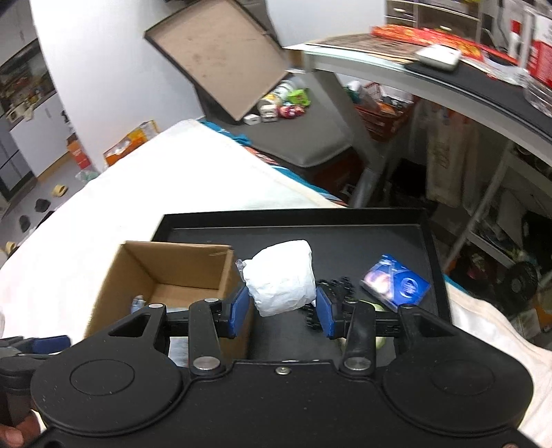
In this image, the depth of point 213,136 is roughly 23.5 in.
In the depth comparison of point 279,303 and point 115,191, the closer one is point 279,303.
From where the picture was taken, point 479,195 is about 19.2 in away.
